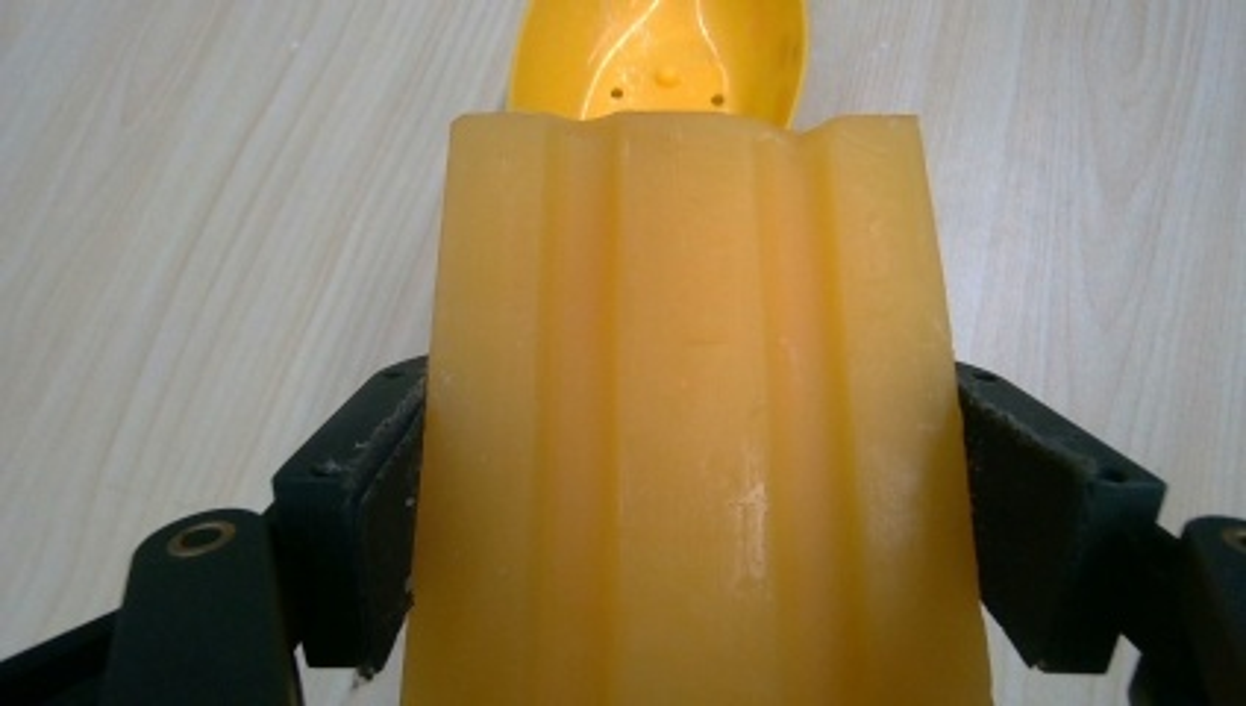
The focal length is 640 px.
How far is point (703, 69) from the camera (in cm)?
21.4
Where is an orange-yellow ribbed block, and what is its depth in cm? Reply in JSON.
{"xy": [694, 542], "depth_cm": 7.5}
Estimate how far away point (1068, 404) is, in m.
0.192
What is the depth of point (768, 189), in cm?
8.5
